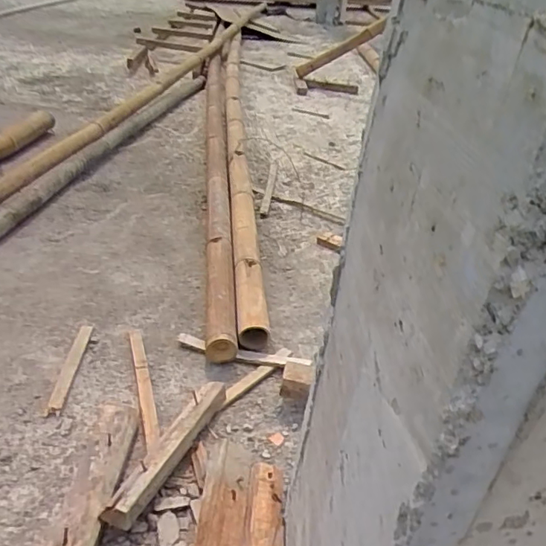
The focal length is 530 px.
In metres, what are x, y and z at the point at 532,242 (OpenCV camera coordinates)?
(0.096, -0.011, 0.195)

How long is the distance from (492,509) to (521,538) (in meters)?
0.033

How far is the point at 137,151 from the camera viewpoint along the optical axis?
6.116ft

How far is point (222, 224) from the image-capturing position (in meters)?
1.340

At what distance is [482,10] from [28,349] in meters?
0.969

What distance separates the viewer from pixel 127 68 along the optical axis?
2.650 metres

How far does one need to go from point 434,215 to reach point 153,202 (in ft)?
4.449

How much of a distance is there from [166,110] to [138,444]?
1.708 meters

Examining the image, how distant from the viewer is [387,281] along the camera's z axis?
1.117ft

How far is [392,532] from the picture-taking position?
29.3 centimetres

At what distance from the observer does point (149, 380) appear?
945mm

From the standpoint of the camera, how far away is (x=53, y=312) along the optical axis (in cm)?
107.1

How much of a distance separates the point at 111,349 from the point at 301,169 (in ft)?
3.679

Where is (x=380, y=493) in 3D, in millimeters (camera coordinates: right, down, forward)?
(65, 133, 318)

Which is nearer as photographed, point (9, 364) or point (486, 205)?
point (486, 205)

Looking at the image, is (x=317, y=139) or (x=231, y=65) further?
(x=231, y=65)

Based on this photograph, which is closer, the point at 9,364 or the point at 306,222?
the point at 9,364

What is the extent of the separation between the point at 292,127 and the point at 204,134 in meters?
0.477

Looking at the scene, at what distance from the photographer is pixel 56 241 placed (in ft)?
4.272

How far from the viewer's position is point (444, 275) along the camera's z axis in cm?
25.7

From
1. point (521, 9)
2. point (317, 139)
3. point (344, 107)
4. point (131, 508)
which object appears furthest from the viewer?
point (344, 107)

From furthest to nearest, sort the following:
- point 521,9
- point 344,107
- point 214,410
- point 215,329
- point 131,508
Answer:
point 344,107
point 215,329
point 214,410
point 131,508
point 521,9

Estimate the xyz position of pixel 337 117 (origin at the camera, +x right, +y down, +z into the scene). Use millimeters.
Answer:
(299, -725, 2458)
